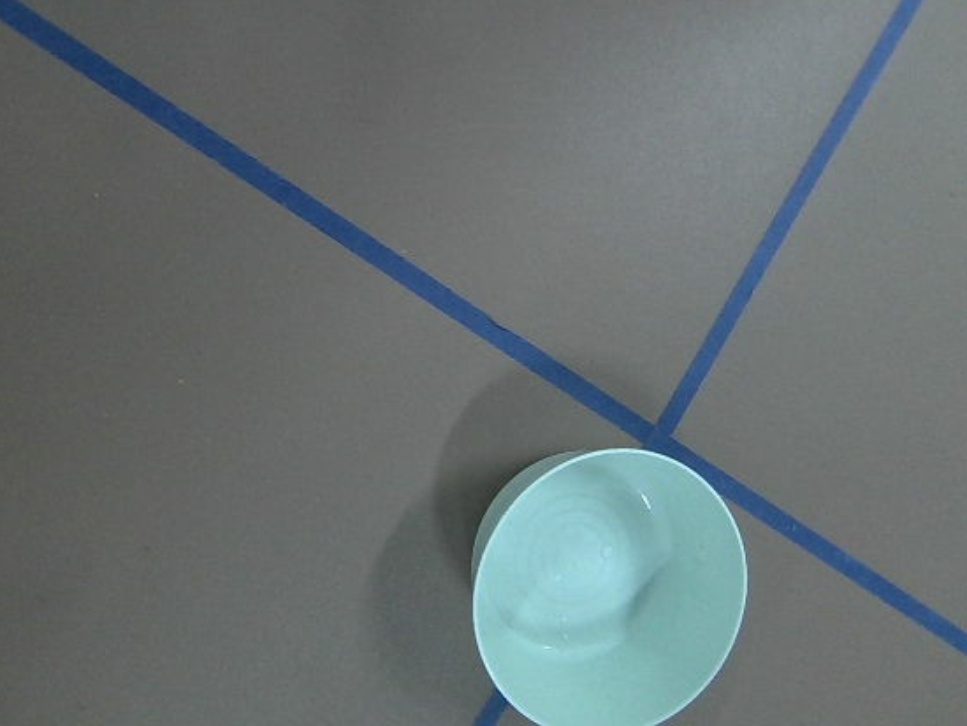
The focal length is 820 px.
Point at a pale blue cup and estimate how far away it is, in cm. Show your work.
Location: (612, 568)
Edges: (473, 587), (746, 587)
Size in pixels = 746 - 473 = 273 px
Physical size ≈ 11.7 cm
Distance = focal length · physical size / size in pixels = 820 · 11.7 / 273 = 35.1 cm
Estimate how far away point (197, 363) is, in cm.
33.8
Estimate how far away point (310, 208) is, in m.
0.344
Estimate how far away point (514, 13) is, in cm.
35.6
